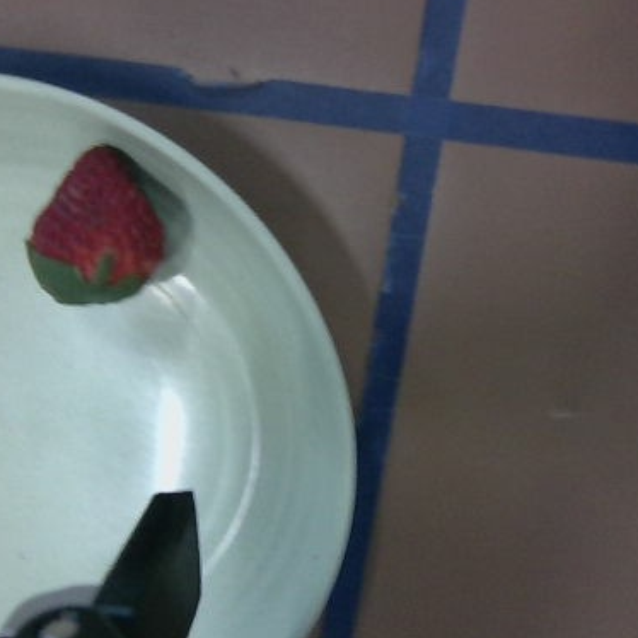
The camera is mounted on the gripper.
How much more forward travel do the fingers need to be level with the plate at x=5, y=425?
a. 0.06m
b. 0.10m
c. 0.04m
a.
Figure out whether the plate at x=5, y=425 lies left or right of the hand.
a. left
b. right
a.
